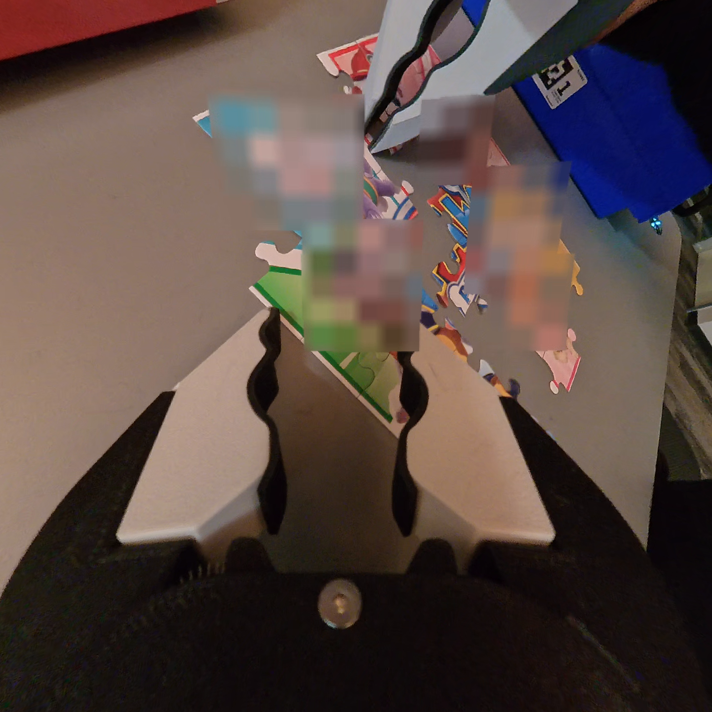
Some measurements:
Of the two, the spot at pixel (163, 201) and the spot at pixel (313, 654), which one is farther back?
[A] the spot at pixel (163, 201)
[B] the spot at pixel (313, 654)
Answer: A
distance camera the spot at pixel (145, 73)
[A] 14.6 centimetres
[B] 27.8 centimetres
Answer: A
Distance of the spot at pixel (662, 80) from the lens?
[A] 8.4 centimetres
[B] 26.9 centimetres
[C] 48.1 centimetres
[D] 15.0 centimetres
Answer: B
Please tell me the depth of the spot at pixel (225, 25) as seen from the camera.
[A] 17.4 centimetres
[B] 8.4 centimetres
[C] 4.0 centimetres
[D] 1.9 centimetres
Answer: A
